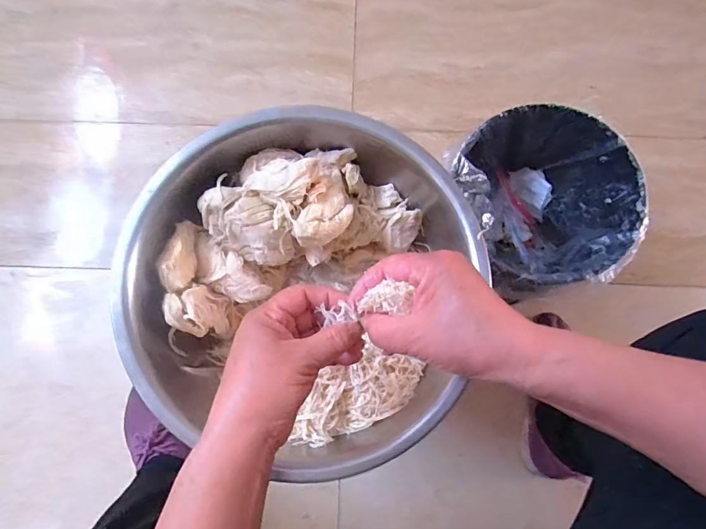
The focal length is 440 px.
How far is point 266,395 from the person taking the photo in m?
0.27

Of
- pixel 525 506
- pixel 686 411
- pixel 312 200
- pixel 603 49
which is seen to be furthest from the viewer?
pixel 603 49

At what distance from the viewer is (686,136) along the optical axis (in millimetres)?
783

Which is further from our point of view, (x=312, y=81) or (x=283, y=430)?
(x=312, y=81)

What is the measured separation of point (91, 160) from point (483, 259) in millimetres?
720

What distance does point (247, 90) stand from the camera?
2.652 ft

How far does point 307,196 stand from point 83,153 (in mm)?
599

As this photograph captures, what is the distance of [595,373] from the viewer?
25.3 cm

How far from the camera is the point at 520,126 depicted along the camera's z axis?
0.55 meters

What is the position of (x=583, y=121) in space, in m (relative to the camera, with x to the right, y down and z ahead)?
(0.274, -0.170, 0.524)

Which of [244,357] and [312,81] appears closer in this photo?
[244,357]

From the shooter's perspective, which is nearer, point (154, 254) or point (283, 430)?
point (283, 430)

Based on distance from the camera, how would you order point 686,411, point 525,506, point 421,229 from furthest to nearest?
point 525,506, point 421,229, point 686,411

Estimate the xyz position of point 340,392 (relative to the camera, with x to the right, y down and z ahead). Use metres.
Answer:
(-0.012, 0.123, 0.426)

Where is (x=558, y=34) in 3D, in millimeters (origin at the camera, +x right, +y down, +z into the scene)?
(376, -420, 805)

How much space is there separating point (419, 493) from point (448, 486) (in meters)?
0.05

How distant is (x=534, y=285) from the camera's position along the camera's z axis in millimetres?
488

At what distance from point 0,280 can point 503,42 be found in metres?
0.97

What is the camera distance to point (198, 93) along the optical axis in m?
0.80

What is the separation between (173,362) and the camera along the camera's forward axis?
1.416ft

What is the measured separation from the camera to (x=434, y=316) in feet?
0.89

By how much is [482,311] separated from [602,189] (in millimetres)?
384

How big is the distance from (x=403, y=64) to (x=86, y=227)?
62.7 cm
